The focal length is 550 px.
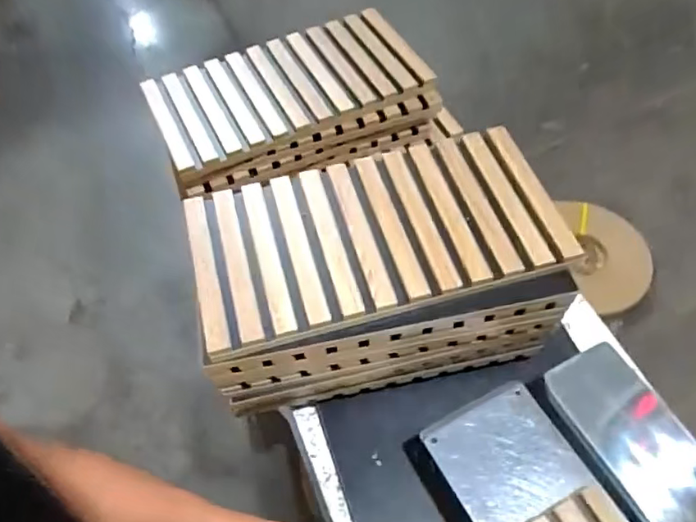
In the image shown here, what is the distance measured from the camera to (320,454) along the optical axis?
62.6 centimetres

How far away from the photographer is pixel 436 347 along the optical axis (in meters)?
0.572

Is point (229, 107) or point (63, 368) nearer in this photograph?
point (229, 107)

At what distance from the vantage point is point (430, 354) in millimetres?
584

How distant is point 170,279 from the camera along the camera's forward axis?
1.722m

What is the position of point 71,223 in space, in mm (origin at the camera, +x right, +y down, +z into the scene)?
(-924, -126, 1832)

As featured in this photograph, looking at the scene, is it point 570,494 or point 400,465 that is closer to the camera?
point 570,494

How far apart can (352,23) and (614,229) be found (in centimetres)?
127.9

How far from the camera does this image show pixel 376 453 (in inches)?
24.06

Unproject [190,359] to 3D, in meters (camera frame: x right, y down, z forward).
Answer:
(-0.464, 0.290, 1.613)

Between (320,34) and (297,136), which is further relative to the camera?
(320,34)

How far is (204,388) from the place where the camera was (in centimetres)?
156.0

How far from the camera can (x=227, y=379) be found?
53.0 cm

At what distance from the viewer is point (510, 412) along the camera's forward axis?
1.858 ft

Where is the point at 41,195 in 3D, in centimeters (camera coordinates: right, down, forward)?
(-103.4, -22.1, 184.9)

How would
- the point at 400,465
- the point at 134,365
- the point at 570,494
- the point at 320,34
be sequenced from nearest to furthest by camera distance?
1. the point at 570,494
2. the point at 400,465
3. the point at 320,34
4. the point at 134,365

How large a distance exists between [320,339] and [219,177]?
287 mm

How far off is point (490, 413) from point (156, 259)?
1.431 meters

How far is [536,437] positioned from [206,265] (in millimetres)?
383

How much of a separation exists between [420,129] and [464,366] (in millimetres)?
344

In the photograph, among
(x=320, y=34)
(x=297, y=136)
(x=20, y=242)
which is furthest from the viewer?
(x=20, y=242)

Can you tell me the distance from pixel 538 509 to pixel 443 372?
0.178 m

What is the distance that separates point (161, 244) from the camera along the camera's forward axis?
5.795 feet
